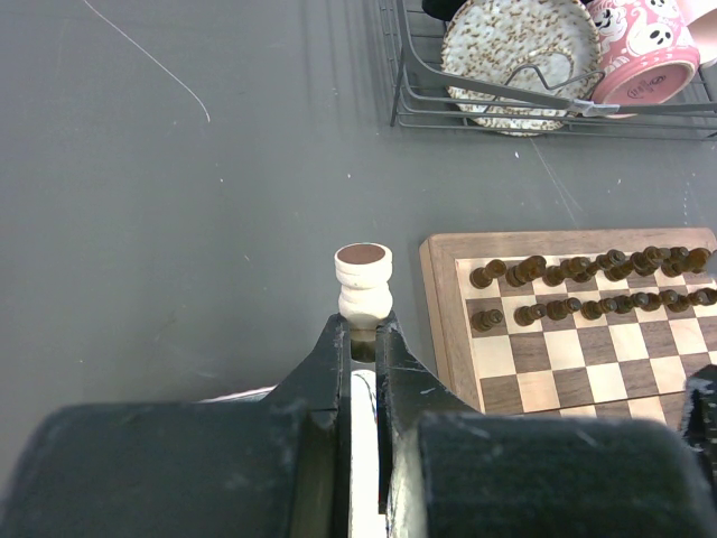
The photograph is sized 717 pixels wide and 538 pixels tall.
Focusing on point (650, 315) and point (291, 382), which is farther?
point (650, 315)

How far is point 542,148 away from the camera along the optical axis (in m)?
0.429

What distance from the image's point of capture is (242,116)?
37.2cm

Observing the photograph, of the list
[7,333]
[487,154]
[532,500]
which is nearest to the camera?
[532,500]

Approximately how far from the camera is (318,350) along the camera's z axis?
0.108 m

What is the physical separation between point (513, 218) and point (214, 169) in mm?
263

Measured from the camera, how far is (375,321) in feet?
0.449

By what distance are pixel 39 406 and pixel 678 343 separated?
48.3 cm

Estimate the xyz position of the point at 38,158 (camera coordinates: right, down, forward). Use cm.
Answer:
(-24.6, -8.4, 32.7)

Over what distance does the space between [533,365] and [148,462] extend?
338 mm

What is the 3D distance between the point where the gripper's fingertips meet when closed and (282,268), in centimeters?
20.3

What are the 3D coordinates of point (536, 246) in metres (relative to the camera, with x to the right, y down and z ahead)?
(0.144, -0.020, 0.365)

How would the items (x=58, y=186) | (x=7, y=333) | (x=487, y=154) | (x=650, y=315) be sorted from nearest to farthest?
(x=7, y=333)
(x=58, y=186)
(x=650, y=315)
(x=487, y=154)

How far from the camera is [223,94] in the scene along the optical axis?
374 mm

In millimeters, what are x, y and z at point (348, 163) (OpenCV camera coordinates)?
(-13, -92, 380)

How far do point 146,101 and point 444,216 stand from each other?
26.8 cm

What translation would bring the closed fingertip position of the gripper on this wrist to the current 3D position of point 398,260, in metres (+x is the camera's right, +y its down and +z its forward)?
(0.027, -0.027, 0.212)

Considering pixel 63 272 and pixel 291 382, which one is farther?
pixel 63 272

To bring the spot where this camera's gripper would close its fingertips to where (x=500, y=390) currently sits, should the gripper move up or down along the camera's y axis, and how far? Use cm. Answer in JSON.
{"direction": "down", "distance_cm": 7.0}

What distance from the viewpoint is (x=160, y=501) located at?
0.099ft

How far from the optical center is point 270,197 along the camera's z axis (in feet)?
1.165

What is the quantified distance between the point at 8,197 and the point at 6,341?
0.346 ft

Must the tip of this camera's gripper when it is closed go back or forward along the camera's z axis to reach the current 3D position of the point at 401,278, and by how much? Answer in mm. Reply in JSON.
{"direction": "forward", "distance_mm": 209}

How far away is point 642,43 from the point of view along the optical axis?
34.9cm

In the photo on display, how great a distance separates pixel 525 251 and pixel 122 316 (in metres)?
0.313

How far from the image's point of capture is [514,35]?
33.3 centimetres
